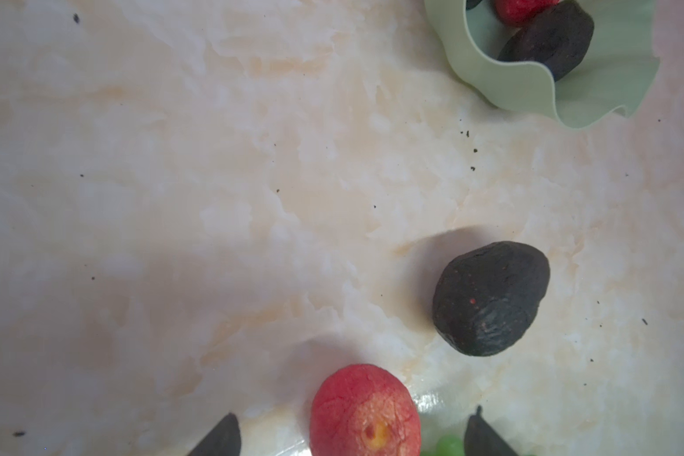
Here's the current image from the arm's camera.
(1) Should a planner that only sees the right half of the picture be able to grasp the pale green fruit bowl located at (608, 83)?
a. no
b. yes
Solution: b. yes
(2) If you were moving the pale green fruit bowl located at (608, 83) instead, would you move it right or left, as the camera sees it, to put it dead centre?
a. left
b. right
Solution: a. left
